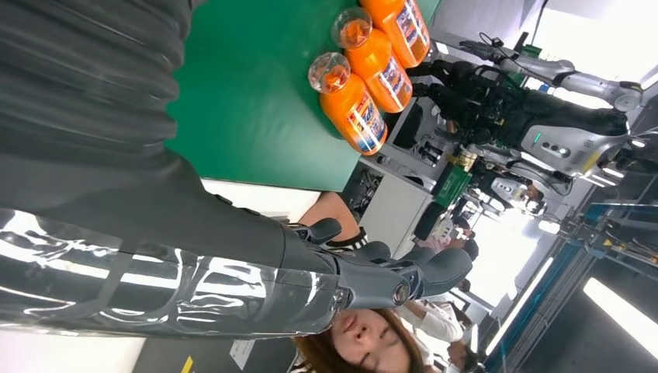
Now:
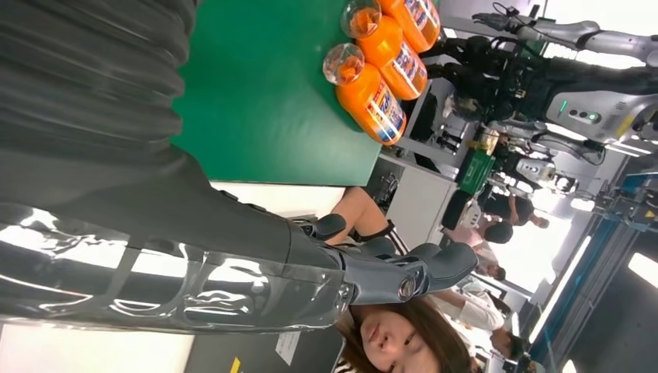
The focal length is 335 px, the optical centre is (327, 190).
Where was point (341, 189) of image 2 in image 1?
[316, 194]
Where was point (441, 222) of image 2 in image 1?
[413, 232]
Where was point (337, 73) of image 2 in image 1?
[322, 81]
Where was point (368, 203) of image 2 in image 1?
[342, 209]
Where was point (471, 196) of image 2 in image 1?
[445, 209]
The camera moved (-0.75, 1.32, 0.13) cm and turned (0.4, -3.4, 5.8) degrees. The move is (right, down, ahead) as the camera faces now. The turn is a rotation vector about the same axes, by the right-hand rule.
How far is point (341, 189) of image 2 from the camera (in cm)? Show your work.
Match in image 1: (316, 194)
Lens distortion: small
Without the rotation = (316, 194) rotated by (-0.4, 3.4, -5.8) degrees = (336, 196)
Parallax in y = 196 - 189 = 7 px, too small to triangulate
Estimated depth ≈ 65.6 cm
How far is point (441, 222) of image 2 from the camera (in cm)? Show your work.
Match in image 1: (413, 232)
Lens distortion: small
Without the rotation = (413, 232) rotated by (-0.4, 3.4, -5.8) degrees = (439, 225)
Parallax in y = 225 - 222 = 3 px, too small to triangulate
Estimated depth ≈ 160.9 cm
